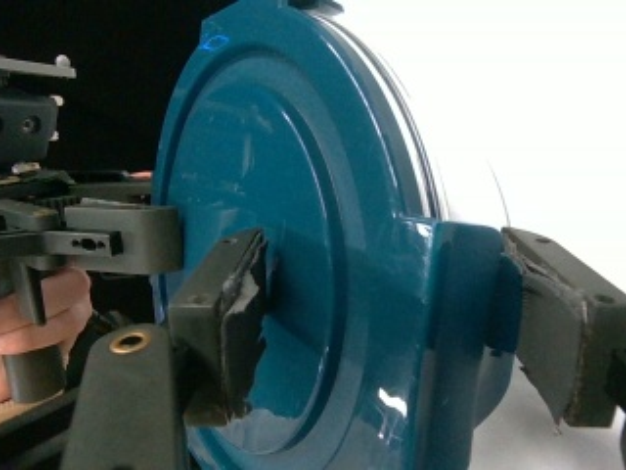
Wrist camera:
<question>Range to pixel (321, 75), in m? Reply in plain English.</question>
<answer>The estimated depth of pixel (321, 75) from the camera is 0.083 m.</answer>
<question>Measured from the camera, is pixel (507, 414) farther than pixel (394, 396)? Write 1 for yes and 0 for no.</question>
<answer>1</answer>
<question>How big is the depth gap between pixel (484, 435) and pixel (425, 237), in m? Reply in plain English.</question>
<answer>Relative to pixel (425, 237), pixel (484, 435) is further back by 0.074 m.</answer>
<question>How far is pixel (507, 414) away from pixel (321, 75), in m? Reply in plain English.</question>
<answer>In the real scene, pixel (507, 414) and pixel (321, 75) are separated by 0.120 m, point to point.</answer>
